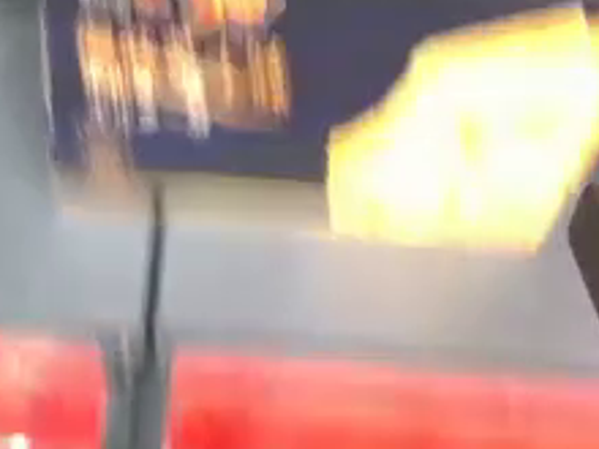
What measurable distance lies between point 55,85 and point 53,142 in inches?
0.96

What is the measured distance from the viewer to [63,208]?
27.7cm

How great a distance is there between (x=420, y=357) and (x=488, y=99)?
77 millimetres

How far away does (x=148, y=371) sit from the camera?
0.840ft

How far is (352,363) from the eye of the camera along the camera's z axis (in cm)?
26.3

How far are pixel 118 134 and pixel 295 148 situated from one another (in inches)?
2.09

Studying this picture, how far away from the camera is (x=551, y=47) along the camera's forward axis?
0.797ft

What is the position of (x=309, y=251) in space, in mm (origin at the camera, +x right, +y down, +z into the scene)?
(2, 9, 283)

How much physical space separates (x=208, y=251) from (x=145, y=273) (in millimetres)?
21

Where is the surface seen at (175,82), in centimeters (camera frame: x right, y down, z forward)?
(-3.5, -4.0, 24.6)

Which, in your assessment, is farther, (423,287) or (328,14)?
(423,287)

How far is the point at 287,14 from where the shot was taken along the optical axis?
23.2 centimetres

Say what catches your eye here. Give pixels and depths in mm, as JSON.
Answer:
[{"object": "dark blue box", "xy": [341, 20], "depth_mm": 233}]

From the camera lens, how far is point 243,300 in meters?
0.268

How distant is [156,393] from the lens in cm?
25.8

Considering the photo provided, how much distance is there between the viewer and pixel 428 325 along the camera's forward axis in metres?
0.275
